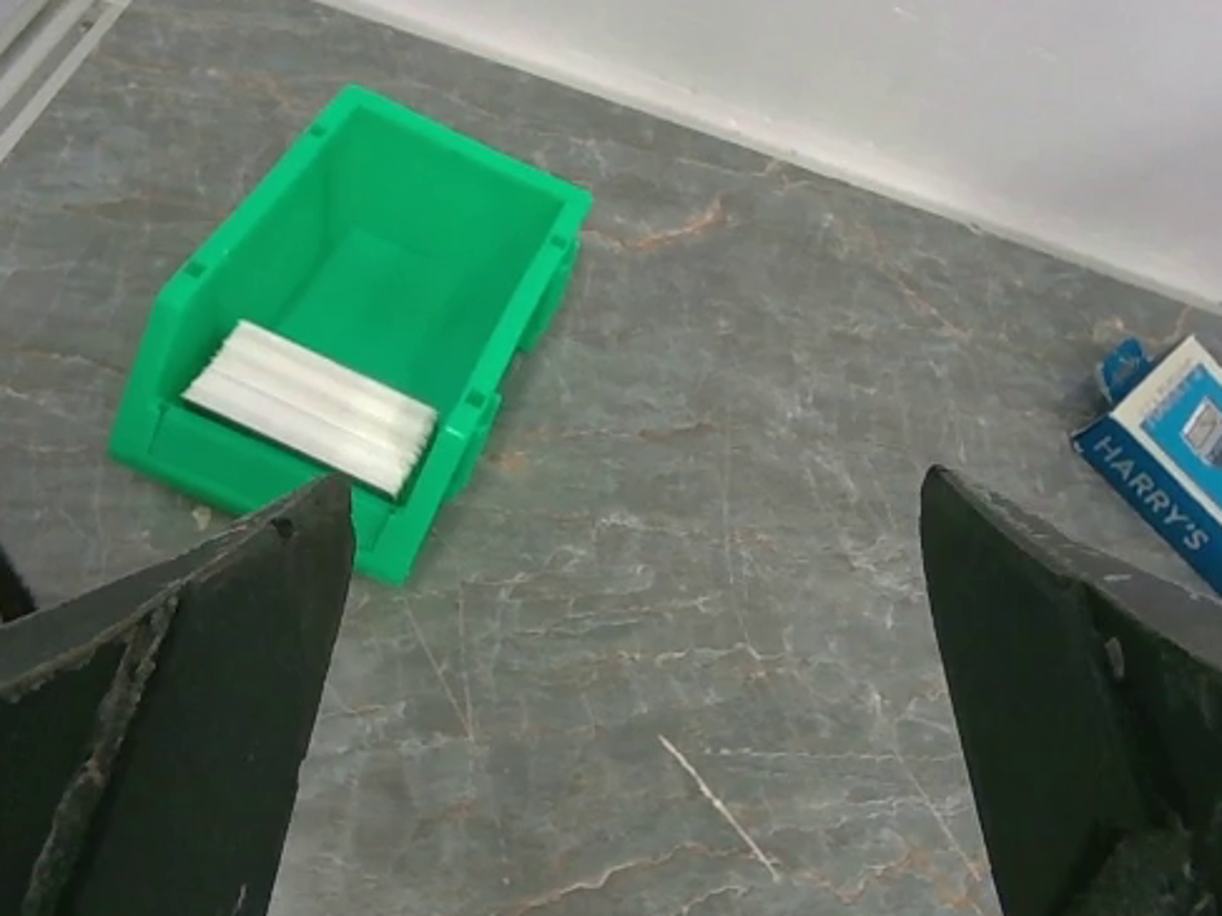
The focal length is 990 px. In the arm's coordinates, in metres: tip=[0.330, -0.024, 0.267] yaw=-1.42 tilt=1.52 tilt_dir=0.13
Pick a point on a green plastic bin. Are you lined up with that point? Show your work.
Green plastic bin: at (400, 247)
Where the gripper would land if it went straight down: (420, 852)
Offset right in the image ≈ -0.047 m
Offset up in the image ≈ 0.271 m
Image right, in the arm's axes = (cos(yaw), sin(yaw)) = (cos(-1.42), sin(-1.42)) = (0.150, -0.989)
Image up, in the arm's axes = (-sin(yaw), cos(yaw)) = (0.989, 0.150)
Move = offset right × image right + offset up × image up = -0.047 × (0.150, -0.989) + 0.271 × (0.989, 0.150) = (0.261, 0.087) m
New position = tip + move = (0.330, -0.024) + (0.261, 0.087) = (0.591, 0.063) m
Distance to move = √(0.261² + 0.087²) = 0.275 m
Lined up (within 0.02 m)? 0.275 ≥ 0.02, so no
